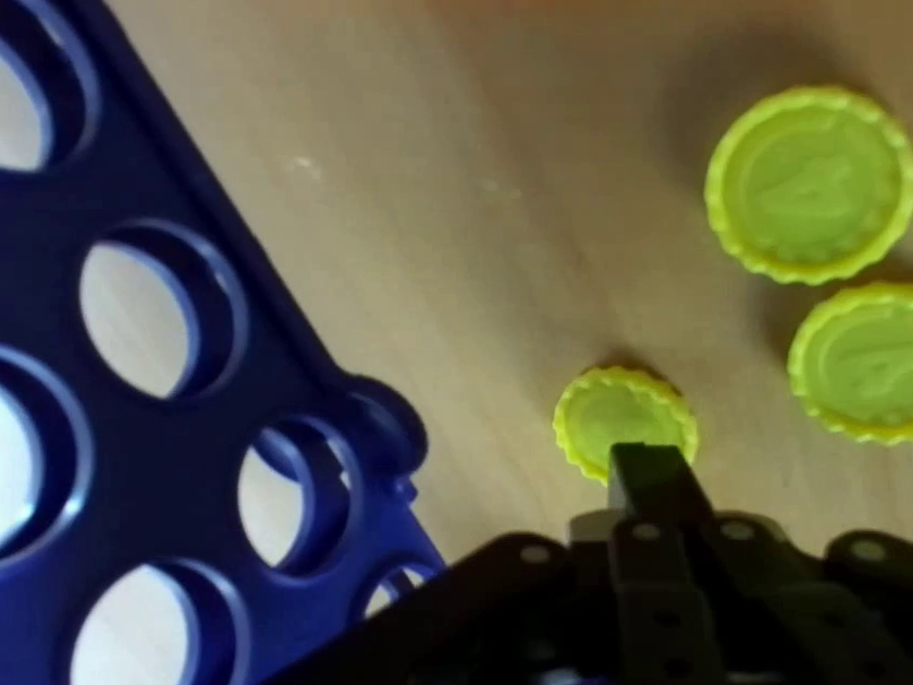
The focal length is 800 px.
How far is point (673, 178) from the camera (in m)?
0.140
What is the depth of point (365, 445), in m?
0.136
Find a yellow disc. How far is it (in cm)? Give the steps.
Pixel: (814, 167)
Edges: (741, 117), (882, 257)
Size in the image = √((882 - 741)² + (257 - 117)²) = 199 px
Actual size ≈ 3.2 cm
Distance = focal length × actual size / size in the image = 800 × 3.2 / 199 = 12.9 cm
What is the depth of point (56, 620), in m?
0.095
